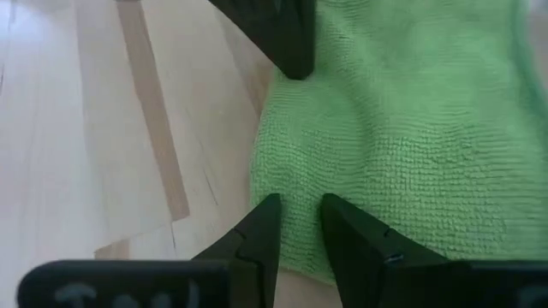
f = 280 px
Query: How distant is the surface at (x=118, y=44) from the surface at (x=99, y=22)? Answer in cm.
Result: Around 2.8 centimeters
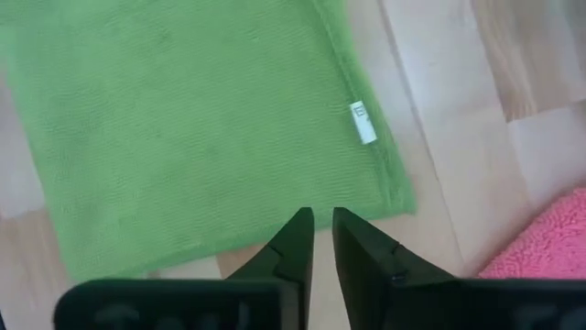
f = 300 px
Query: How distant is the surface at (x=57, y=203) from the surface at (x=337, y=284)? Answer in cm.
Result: Around 17.4 centimeters
